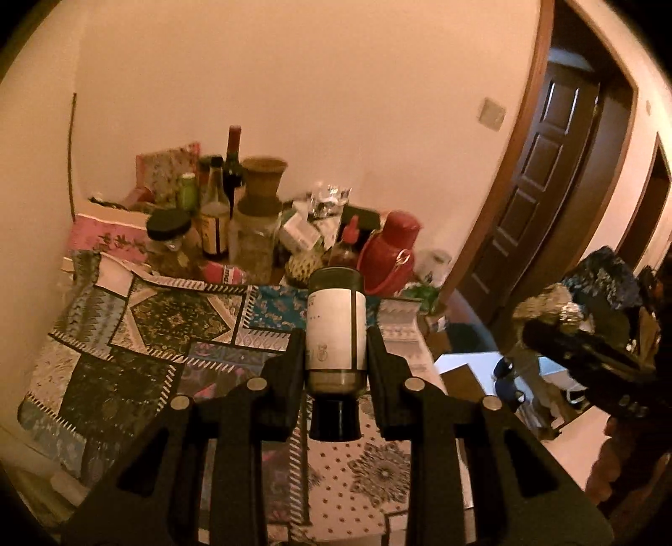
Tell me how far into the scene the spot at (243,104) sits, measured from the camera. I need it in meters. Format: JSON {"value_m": 0.497}
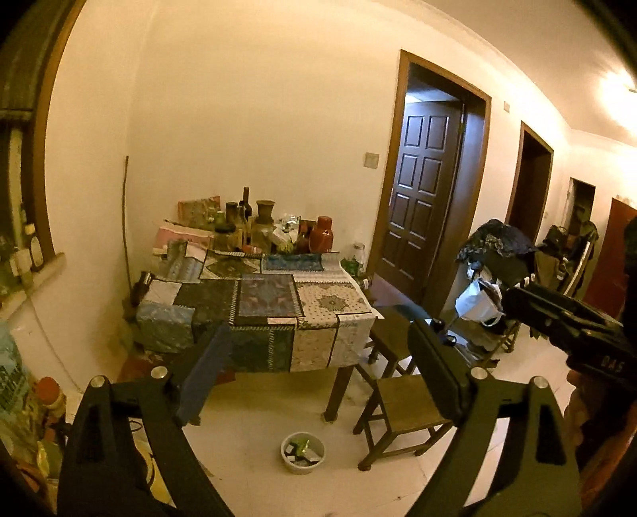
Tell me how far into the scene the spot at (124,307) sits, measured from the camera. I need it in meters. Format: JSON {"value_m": 1.053}
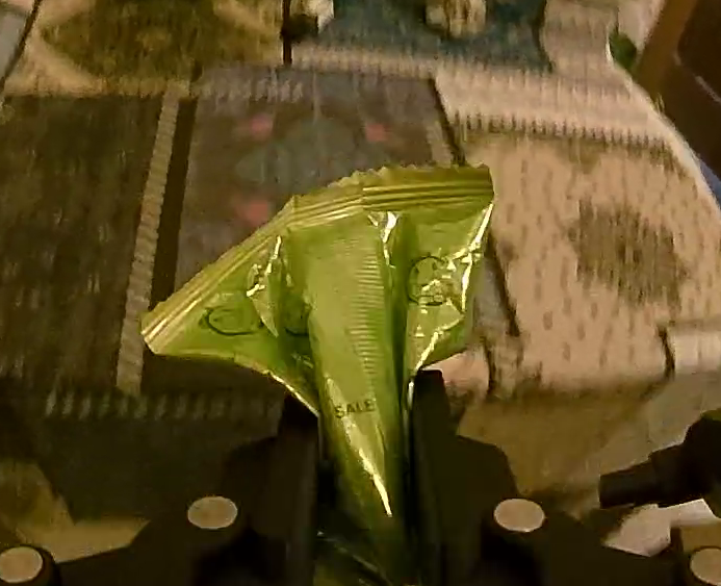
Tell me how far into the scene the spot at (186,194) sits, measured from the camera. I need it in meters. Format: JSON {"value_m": 0.381}
